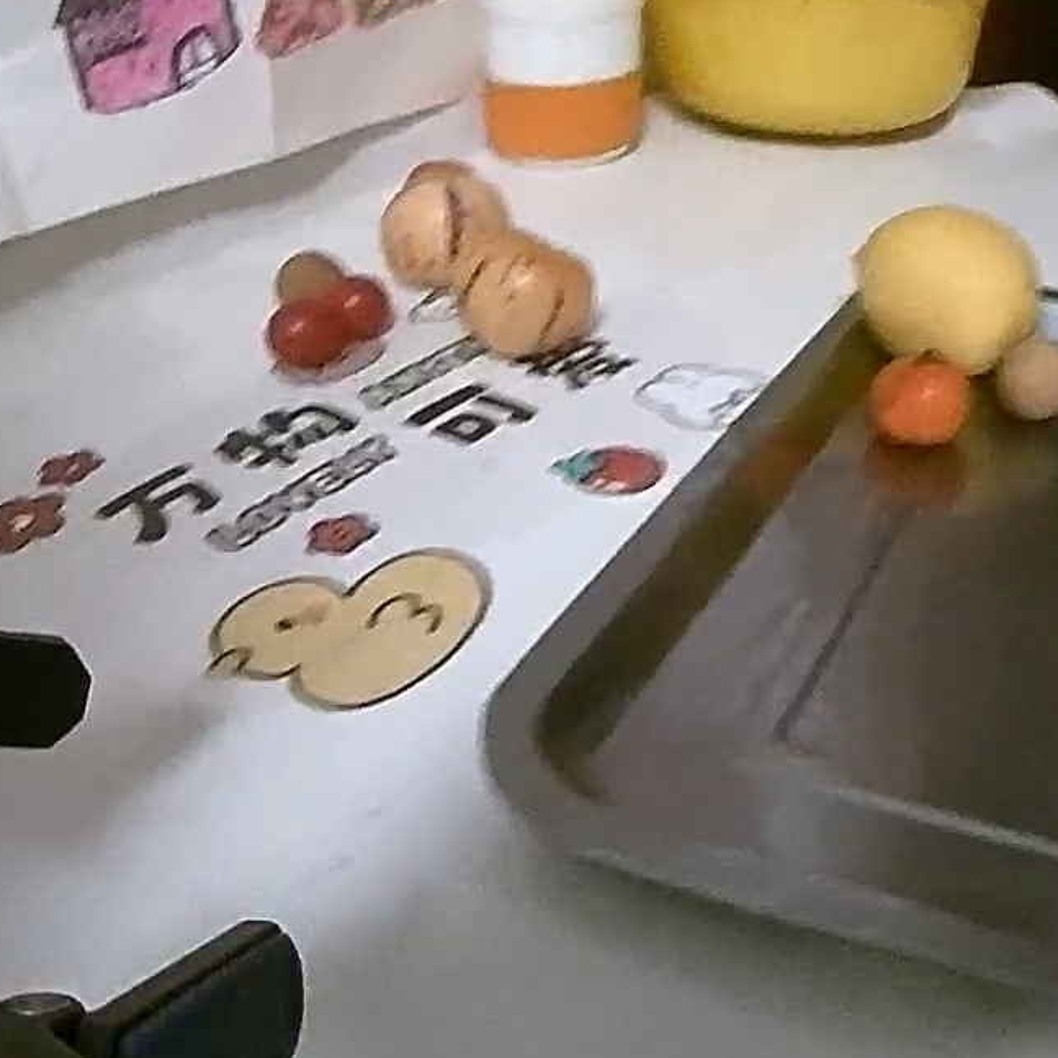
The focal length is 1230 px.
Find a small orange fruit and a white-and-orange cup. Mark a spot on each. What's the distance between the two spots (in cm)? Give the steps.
Small orange fruit: at (921, 404), depth ≈ 34.4 cm
White-and-orange cup: at (564, 69), depth ≈ 53.0 cm
Difference across the image ≈ 23.7 cm
Depth difference = 53.0 − 34.4 = 18.6 cm
Straight-line distance = √(difference across the image² + depth difference²) = √(23.7² + 18.6²) = 30.1 cm
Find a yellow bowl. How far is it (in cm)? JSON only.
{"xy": [823, 36], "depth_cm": 53.0}
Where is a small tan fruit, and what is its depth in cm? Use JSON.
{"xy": [1039, 375], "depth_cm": 35.7}
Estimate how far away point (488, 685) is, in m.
0.275
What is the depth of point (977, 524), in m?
0.323
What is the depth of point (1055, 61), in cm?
78.7
